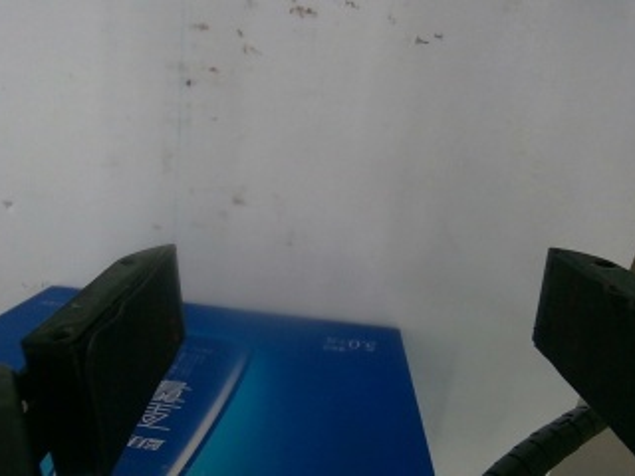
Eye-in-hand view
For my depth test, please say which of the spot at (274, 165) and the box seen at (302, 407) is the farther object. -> the spot at (274, 165)
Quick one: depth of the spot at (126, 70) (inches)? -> around 10.0 in
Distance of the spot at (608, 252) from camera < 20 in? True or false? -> true
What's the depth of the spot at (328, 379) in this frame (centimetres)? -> around 23.3 cm
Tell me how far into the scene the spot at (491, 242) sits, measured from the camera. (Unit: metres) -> around 0.274 m
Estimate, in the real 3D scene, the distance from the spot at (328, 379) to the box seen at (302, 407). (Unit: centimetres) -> around 2.7 cm
